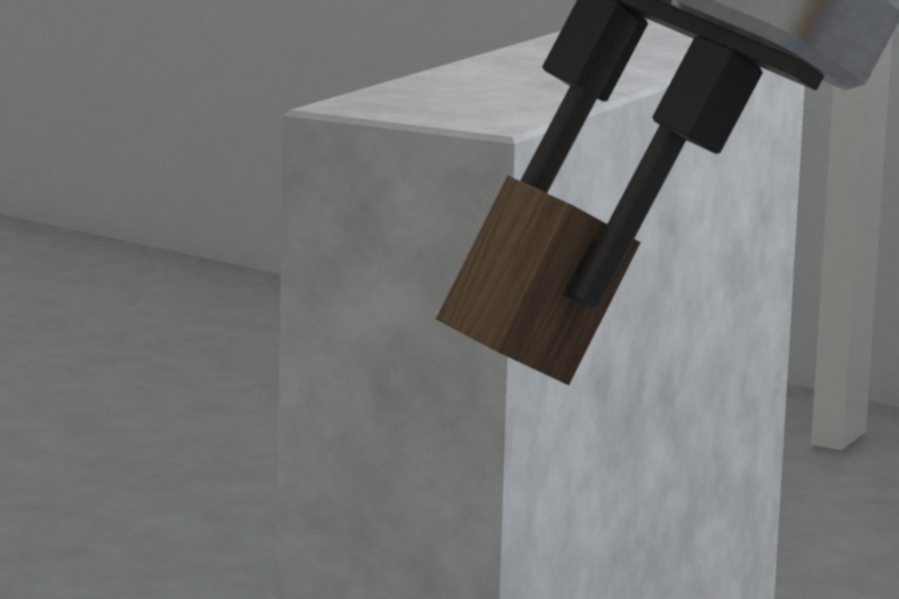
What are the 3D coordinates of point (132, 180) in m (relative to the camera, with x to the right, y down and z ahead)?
(-0.611, -0.230, 5.409)

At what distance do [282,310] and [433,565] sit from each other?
0.715 feet

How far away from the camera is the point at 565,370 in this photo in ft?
3.271

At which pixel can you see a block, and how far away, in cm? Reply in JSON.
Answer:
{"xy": [529, 282], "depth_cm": 97.2}

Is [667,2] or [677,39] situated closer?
[667,2]

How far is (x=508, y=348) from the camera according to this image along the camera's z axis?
0.975 m

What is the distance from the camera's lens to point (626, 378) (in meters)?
2.195

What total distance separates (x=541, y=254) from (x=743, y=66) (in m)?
0.095

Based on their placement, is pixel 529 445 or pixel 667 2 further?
pixel 529 445

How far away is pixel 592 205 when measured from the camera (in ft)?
6.847

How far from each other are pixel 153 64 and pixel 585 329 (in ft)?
14.406

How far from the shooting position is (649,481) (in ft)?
7.440

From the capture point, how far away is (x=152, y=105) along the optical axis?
5.342m

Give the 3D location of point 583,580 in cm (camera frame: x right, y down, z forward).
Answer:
(10.4, 21.8, 217.2)

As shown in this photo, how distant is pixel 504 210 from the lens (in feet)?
3.250

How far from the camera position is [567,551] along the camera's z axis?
7.006ft

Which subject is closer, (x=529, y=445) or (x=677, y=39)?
(x=529, y=445)

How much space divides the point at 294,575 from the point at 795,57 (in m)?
1.223
